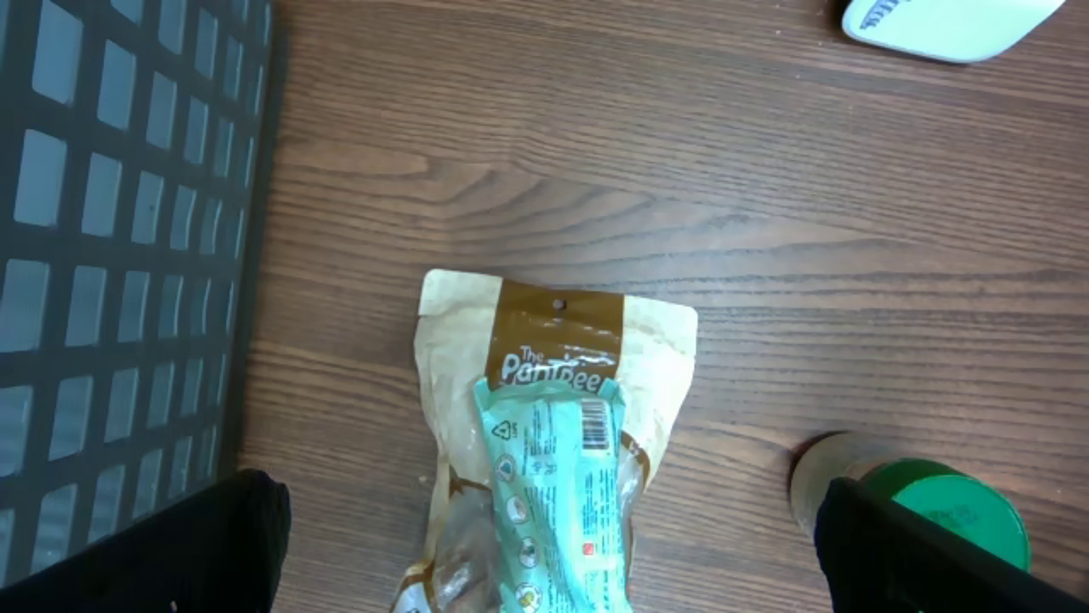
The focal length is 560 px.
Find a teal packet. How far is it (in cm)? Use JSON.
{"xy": [550, 423], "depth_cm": 26.6}
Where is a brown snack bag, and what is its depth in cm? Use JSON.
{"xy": [513, 332], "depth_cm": 29.2}
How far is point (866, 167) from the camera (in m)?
0.313
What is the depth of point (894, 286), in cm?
31.2
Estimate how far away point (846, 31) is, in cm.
30.4
